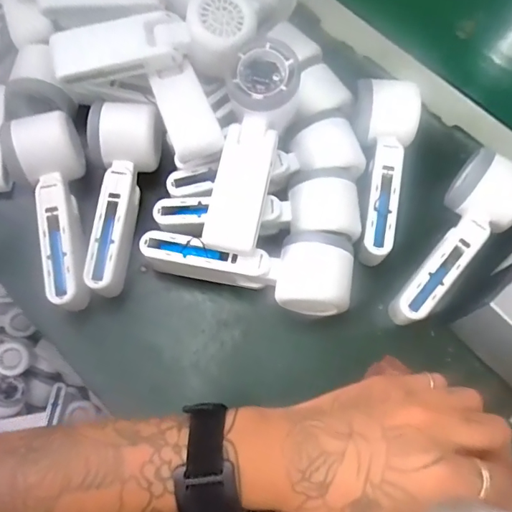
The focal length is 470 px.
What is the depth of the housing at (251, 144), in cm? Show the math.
Endpoints: (271, 37), (235, 253)
Actual size ≈ 17.5 cm
Size in pixels = √((271 − 235)² + (253 − 37)²) = 219 px
Depth = focal length × actual size / size in pixels = 470 × 17.5 / 219 = 37.6 cm
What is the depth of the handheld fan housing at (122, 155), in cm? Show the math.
Endpoints: (122, 102), (117, 296)
Actual size ≈ 16.0 cm
Size in pixels = √((122 − 117)² + (296 − 102)²) = 194 px
Depth = focal length × actual size / size in pixels = 470 × 16.0 / 194 = 38.8 cm
